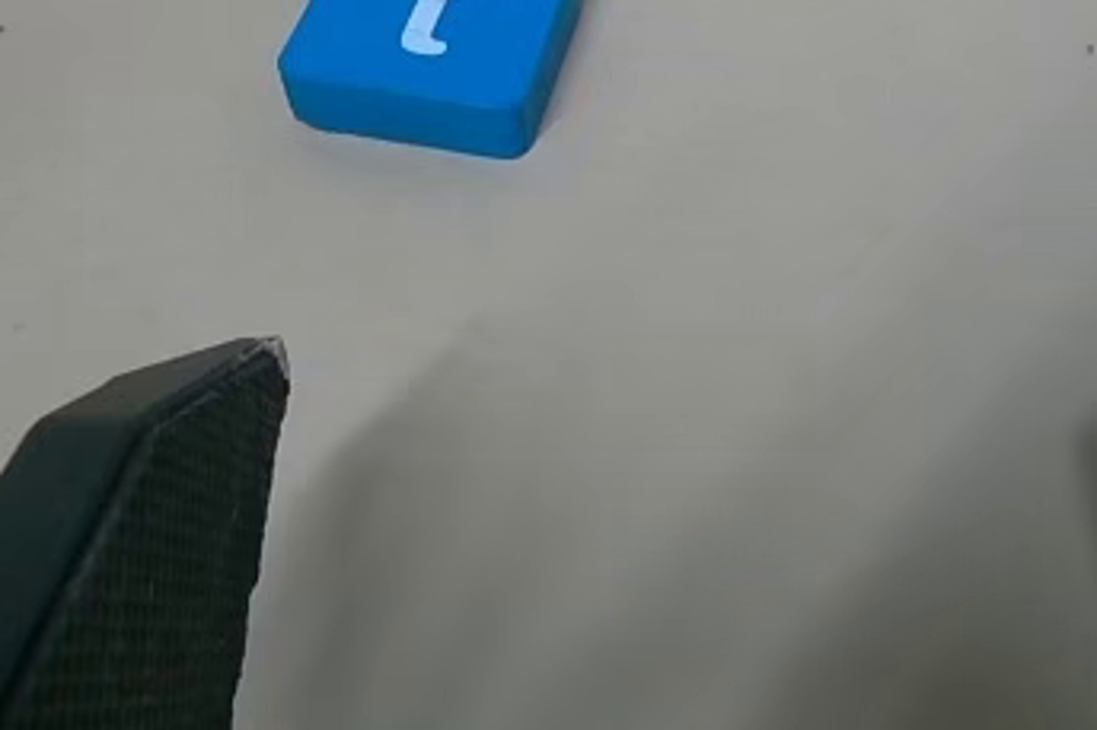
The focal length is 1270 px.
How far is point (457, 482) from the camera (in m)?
0.116
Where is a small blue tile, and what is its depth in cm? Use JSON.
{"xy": [432, 39], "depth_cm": 14.4}
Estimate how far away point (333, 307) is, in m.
0.130
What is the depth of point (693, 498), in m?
0.114
